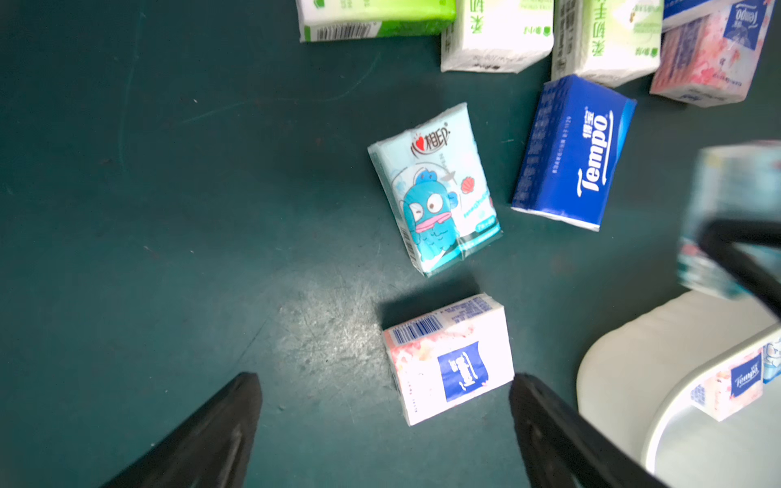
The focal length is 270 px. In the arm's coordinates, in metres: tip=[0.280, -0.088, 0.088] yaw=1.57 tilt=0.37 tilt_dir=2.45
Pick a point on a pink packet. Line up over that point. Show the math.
Pink packet: at (447, 359)
Where the gripper would land: (357, 300)
Offset right in the picture ≈ 0.048 m
Offset up in the picture ≈ -0.027 m
Picture right, in the arm's axes = (cos(yaw), sin(yaw)) = (cos(1.57), sin(1.57)) = (0.001, 1.000)
Picture up, in the arm's axes = (-sin(yaw), cos(yaw)) = (-1.000, 0.001)
Move = offset right * picture right + offset up * picture up = 0.048 * (0.001, 1.000) + (-0.027) * (-1.000, 0.001) = (0.027, 0.048) m
New position = tip + move = (0.280, -0.088) + (0.027, 0.048) = (0.307, -0.040) m
Length of the move = sqrt(0.027^2 + 0.048^2) = 0.055 m
Lined up to begin with (within 0.02 m)? 0.055 >= 0.02, so no
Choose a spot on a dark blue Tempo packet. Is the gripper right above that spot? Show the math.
Dark blue Tempo packet: at (574, 152)
Where the gripper would land: (357, 300)
Offset right in the picture ≈ 0.120 m
Offset up in the picture ≈ 0.082 m
Picture right, in the arm's axes = (cos(yaw), sin(yaw)) = (cos(1.57), sin(1.57)) = (0.001, 1.000)
Picture up, in the arm's axes = (-sin(yaw), cos(yaw)) = (-1.000, 0.001)
Move = offset right * picture right + offset up * picture up = 0.120 * (0.001, 1.000) + 0.082 * (-1.000, 0.001) = (-0.082, 0.120) m
New position = tip + move = (0.280, -0.088) + (-0.082, 0.120) = (0.198, 0.032) m
Length of the move = sqrt((-0.082)^2 + 0.120^2) = 0.145 m
Lined up (within 0.02 m)? 0.145 >= 0.02, so no
